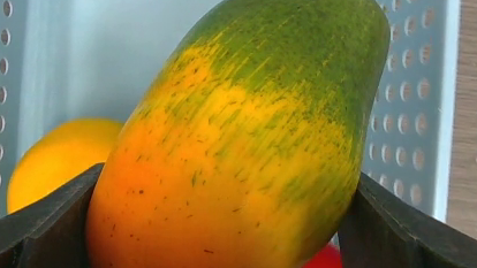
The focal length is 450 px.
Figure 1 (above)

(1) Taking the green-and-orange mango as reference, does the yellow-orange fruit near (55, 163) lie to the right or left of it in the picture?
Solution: Left.
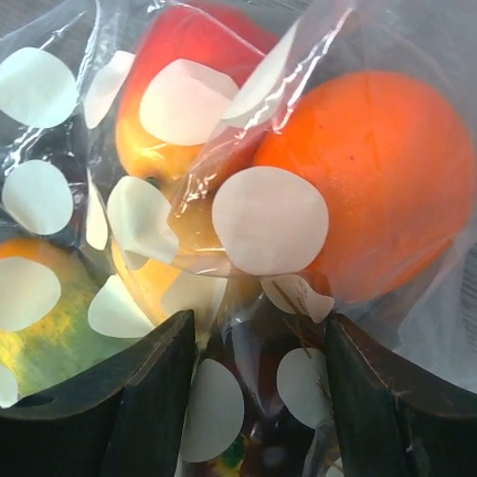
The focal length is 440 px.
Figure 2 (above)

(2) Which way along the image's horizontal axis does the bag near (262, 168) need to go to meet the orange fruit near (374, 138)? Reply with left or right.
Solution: Right.
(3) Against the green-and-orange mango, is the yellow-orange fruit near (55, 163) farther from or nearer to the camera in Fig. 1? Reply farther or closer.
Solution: Farther.
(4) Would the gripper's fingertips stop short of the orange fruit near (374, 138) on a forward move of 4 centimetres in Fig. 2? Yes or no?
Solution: No.
